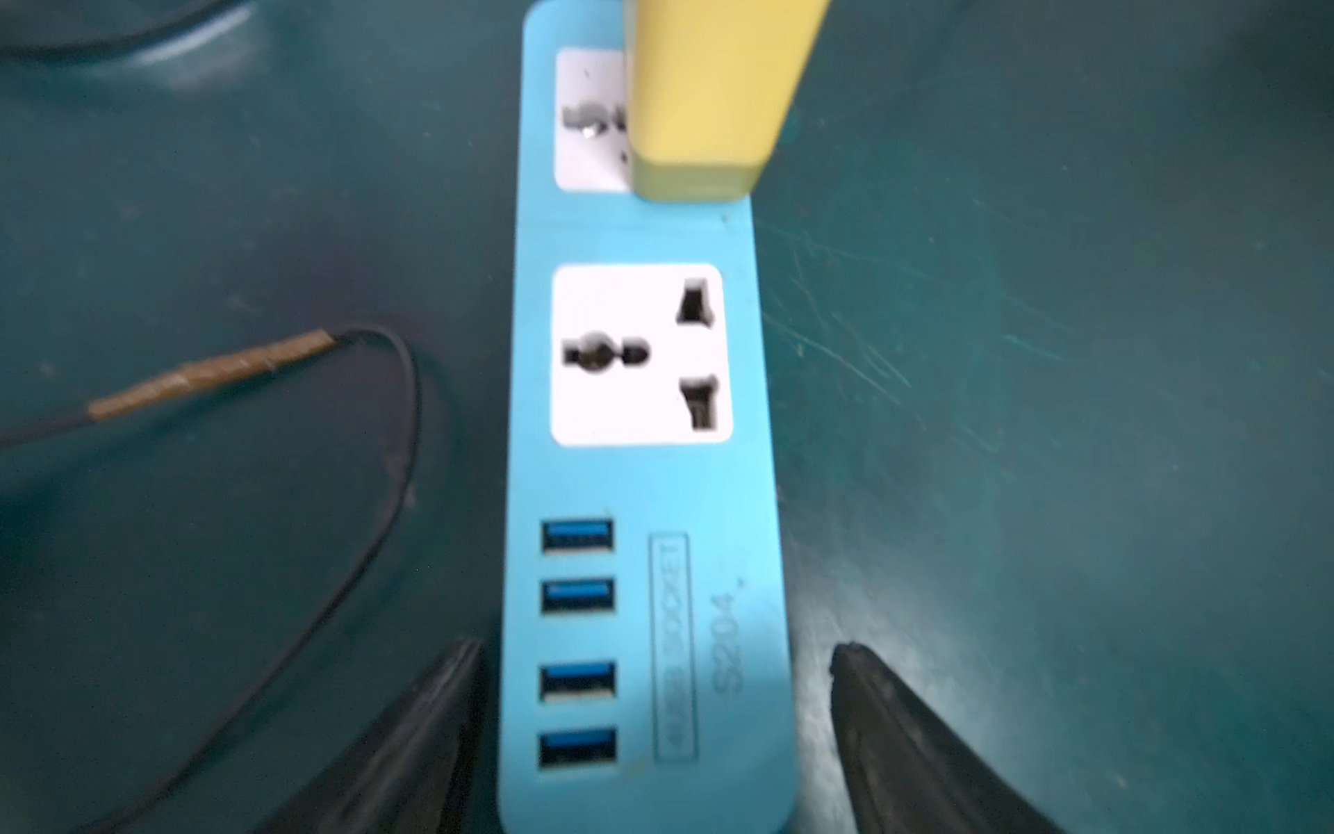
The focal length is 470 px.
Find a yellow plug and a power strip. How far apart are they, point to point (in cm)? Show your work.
Yellow plug: pixel (715, 56), depth ≈ 6.6 cm
Power strip: pixel (646, 661), depth ≈ 7.7 cm
Offset in the image plane ≈ 8.6 cm
Depth offset = 7.7 − 6.6 = 1.1 cm
Straight-line distance = √(offset in the image plane² + depth offset²) = √(8.6² + 1.1²) = 8.7 cm
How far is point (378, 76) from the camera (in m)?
0.130
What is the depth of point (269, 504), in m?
0.104
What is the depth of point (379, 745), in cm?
6.6
